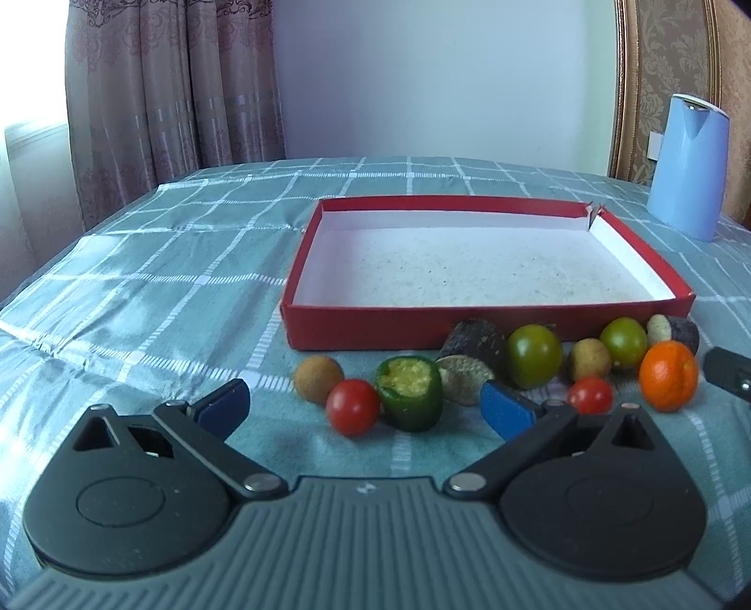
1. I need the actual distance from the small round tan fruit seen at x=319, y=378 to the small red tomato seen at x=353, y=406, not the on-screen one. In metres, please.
~0.027 m
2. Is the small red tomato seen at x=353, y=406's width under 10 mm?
No
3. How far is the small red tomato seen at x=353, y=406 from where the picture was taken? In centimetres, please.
~15.2 cm
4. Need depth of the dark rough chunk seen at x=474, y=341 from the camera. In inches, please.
~6.7 in
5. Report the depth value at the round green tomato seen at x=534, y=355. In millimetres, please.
~169 mm
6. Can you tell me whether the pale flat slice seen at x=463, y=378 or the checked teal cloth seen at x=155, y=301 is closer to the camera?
The pale flat slice
